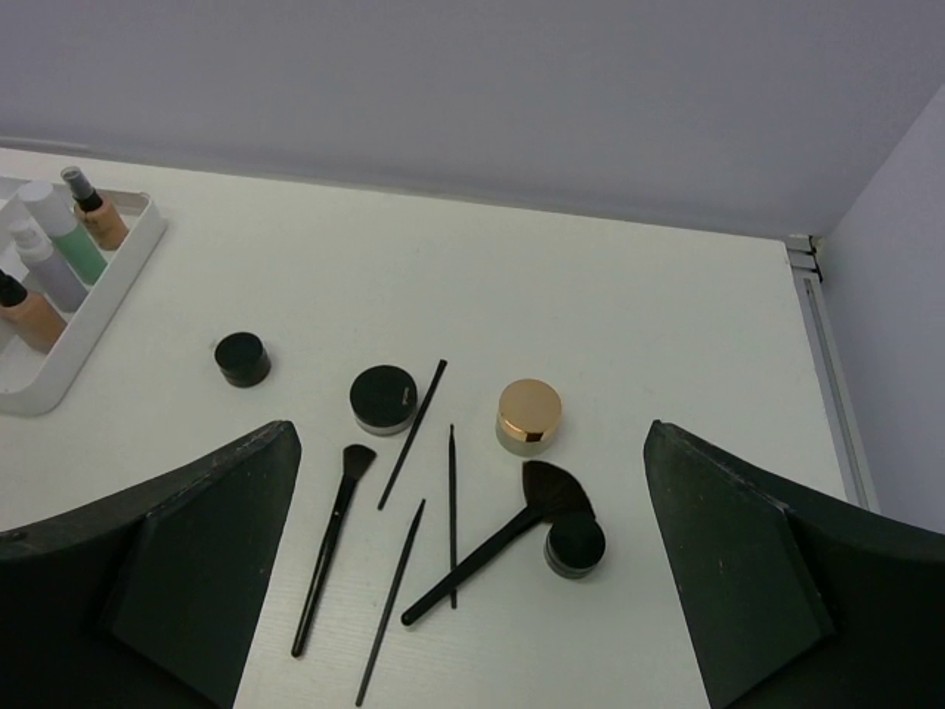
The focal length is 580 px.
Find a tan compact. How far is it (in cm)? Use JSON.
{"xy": [529, 405], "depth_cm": 50.7}
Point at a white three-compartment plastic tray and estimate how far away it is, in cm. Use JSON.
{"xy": [34, 377], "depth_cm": 50.9}
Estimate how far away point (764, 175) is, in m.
0.661
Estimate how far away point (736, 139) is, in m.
0.629
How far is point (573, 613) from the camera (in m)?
0.454
